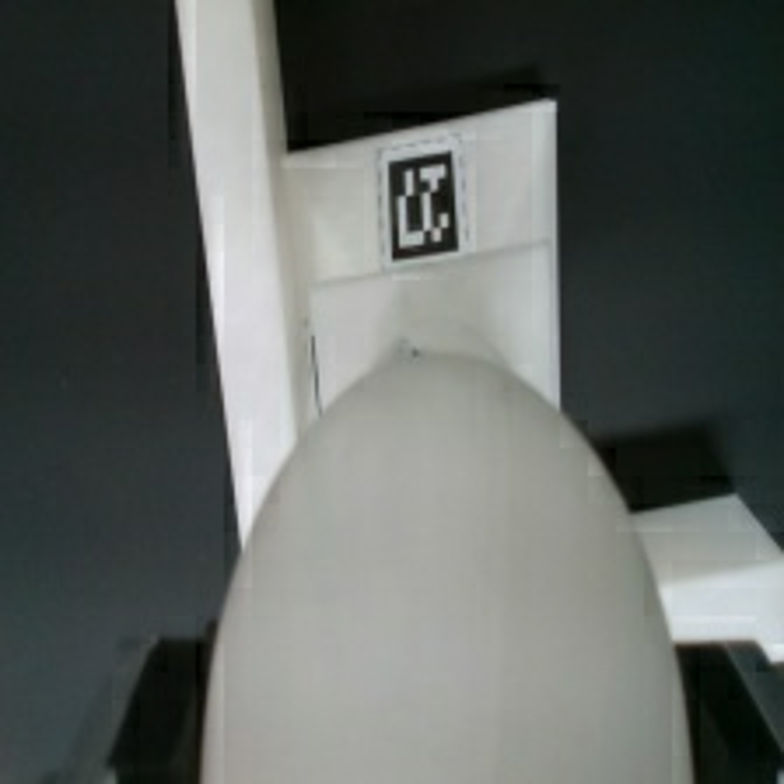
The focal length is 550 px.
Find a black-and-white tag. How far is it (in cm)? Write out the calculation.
Position in the image: (421, 187)
Edges: (382, 204), (463, 198)
Size in the image = √((463 − 382)² + (204 − 198)²) = 81 px
Real size ≈ 2.5 cm
Distance = focal length × real size ÷ size in the image = 550 × 2.5 ÷ 81 = 17.0 cm
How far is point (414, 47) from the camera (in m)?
0.178
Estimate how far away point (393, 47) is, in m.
0.178
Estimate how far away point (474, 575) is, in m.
0.062
